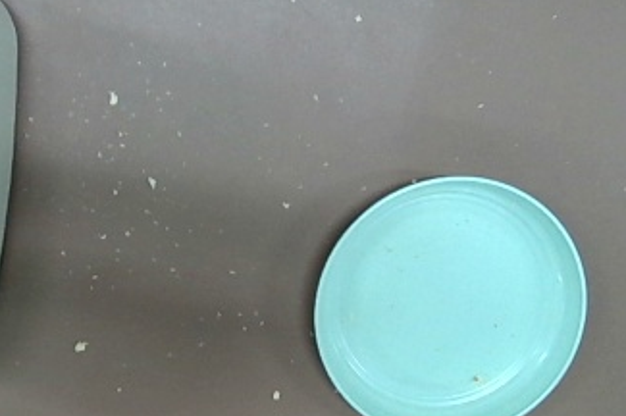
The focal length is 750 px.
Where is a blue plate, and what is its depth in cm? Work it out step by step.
Pixel: (451, 295)
Opposite edges: (353, 405), (548, 211)
Span in pixels = √((548 − 353)² + (405 − 211)²) = 275 px
Actual span ≈ 20.0 cm
Distance = focal length × actual span / span in pixels = 750 × 20.0 / 275 = 54.5 cm
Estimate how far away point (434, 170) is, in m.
0.544
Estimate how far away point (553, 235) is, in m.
0.538
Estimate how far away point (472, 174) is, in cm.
54.5
